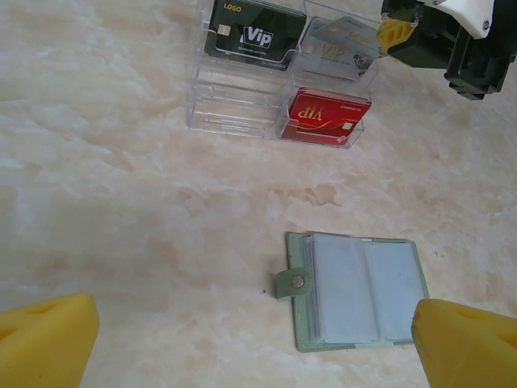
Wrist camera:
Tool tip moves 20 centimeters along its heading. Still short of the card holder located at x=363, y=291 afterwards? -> No.
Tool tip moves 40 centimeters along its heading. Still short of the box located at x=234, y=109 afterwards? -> No.
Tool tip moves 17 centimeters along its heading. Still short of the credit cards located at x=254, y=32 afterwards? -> Yes.
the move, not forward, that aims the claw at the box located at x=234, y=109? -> Left 2.3 centimeters, then up 0.5 centimeters.
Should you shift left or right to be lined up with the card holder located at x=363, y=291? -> Right.
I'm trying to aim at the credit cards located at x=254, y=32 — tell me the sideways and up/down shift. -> Left 0.1 centimeters, then up 8.0 centimeters.
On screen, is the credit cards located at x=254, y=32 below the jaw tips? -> No.
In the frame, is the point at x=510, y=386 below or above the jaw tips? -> Below.
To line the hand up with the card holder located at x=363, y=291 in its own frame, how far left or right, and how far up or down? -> Right 10.4 centimeters, then down 14.2 centimeters.
